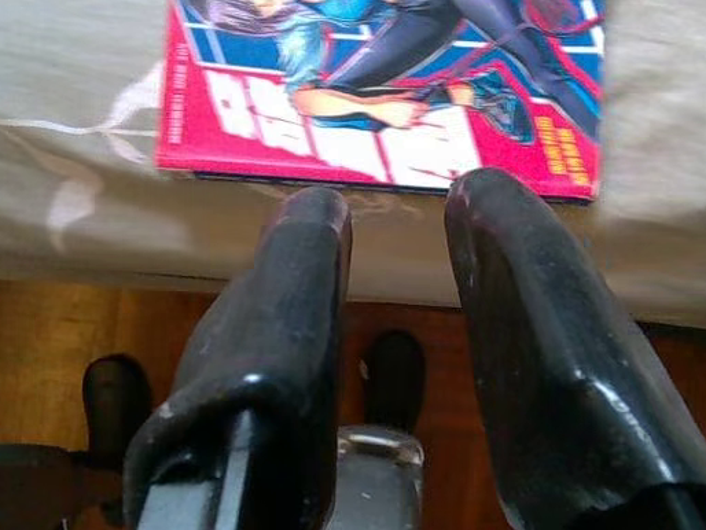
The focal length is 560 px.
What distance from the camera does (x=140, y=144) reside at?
0.892 ft

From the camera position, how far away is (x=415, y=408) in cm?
68.1

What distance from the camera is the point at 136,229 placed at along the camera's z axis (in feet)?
0.963

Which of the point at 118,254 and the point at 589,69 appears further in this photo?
the point at 118,254

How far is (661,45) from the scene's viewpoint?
0.259m

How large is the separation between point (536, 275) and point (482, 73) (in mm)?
215

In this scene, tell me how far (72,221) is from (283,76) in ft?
0.449

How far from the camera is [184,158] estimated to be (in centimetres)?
26.2

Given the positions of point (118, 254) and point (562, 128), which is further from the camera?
point (118, 254)

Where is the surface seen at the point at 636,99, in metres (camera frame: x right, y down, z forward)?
(0.141, -0.082, 0.260)

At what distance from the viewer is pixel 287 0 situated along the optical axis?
0.850 feet

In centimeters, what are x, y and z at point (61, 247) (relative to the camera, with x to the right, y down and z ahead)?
(-15.8, -1.0, 30.3)

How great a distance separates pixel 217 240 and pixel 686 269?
0.248m

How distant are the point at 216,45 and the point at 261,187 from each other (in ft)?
0.231

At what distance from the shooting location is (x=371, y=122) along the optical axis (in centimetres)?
25.8

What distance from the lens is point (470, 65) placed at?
0.836ft

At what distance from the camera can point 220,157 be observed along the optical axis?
0.262 metres

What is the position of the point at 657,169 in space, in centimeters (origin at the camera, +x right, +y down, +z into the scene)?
(15.1, -4.7, 26.2)

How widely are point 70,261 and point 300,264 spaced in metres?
0.285
